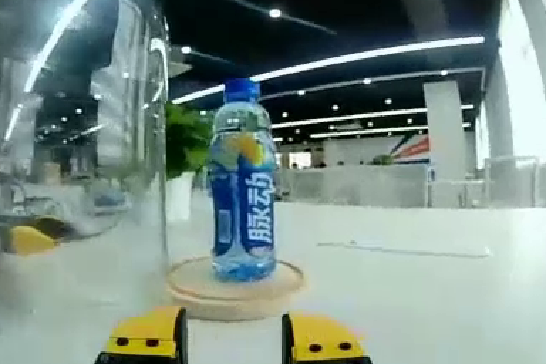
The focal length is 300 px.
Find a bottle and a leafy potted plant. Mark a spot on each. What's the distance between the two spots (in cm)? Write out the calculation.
Bottle: pixel (243, 157), depth ~ 29.0 cm
Leafy potted plant: pixel (186, 128), depth ~ 68.4 cm
Offset in the image plane ~ 14.2 cm
Depth offset = 68.4 - 29.0 = 39.4 cm
Total distance = sqrt(offset in the image plane**2 + depth offset**2) = sqrt(14.2**2 + 39.4**2) = 41.9 cm
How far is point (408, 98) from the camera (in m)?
4.68
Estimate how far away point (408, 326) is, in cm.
18.9
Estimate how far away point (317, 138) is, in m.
4.98
